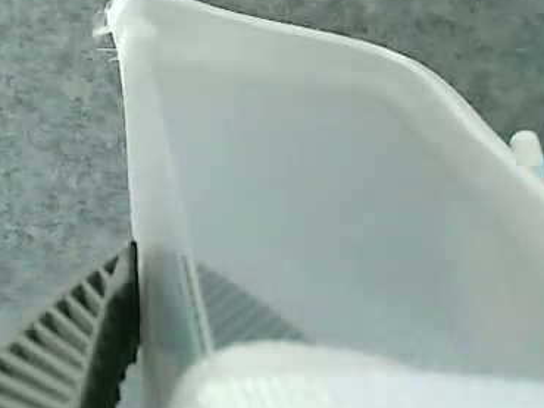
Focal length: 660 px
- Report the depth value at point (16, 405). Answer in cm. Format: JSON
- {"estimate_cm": 9}
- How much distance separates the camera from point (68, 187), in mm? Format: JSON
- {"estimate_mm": 279}
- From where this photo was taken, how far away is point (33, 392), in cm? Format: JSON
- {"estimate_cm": 9}
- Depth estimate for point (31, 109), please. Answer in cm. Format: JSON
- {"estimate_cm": 28}
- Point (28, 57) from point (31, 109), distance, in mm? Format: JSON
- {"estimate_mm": 23}
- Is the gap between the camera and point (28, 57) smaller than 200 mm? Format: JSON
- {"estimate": false}
